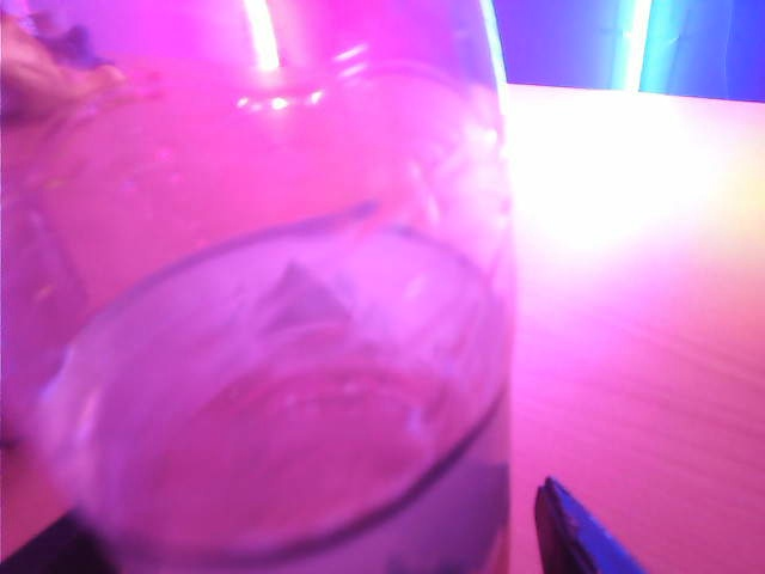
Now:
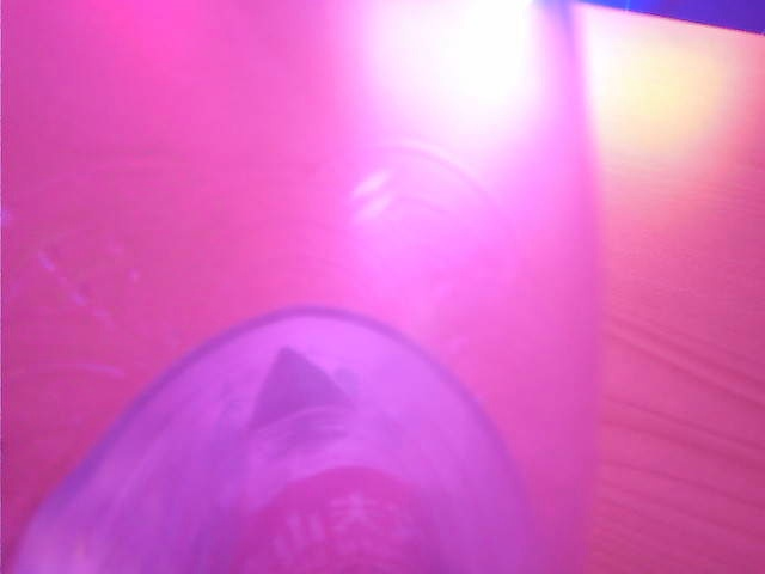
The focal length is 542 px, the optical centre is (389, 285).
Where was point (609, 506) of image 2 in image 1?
[567, 440]
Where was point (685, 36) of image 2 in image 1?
[720, 116]
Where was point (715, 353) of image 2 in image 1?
[692, 341]
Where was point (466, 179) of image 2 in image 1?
[497, 220]
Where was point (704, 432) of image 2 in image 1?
[668, 395]
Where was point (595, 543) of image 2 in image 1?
[549, 463]
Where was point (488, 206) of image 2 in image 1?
[511, 237]
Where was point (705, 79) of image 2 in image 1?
[732, 147]
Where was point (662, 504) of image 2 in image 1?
[616, 441]
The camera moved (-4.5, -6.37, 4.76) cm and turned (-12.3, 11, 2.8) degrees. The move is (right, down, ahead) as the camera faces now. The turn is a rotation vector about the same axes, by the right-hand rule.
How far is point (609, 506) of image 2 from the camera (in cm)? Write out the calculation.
Same point in image 1: (567, 440)
Lens distortion: small
Corrected for the turn = (567, 440) rotated by (12.3, -11, -2.8) degrees = (457, 310)
Parallax in y = 310 − 506 = -196 px
Pixels from centre = 310 − 285 = 25 px
Depth = (focal length × move down − pixels from centre × move ahead) ÷ parallax = (542 × (-6.37) − 25 × 4.76) ÷ (-196) = (-3452.54 − 119) ÷ (-196) = -3571.54 ÷ (-196) = 18.2 cm
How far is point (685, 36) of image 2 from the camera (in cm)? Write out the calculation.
Same point in image 1: (720, 116)
Lens distortion: small
Corrected for the turn = (720, 116) rotated by (12.3, -11, -2.8) degrees = (603, -14)
Parallax in x = 603 − 685 = -82 px
Pixels from centre = 603 − 389 = 214 px
Depth = (focal length × move right − pixels from centre × move ahead) ÷ parallax = (542 × (-4.5) − 214 × 4.76) ÷ (-82) = (-2439 − 1018.64) ÷ (-82) = -3457.64 ÷ (-82) = 42.2 cm
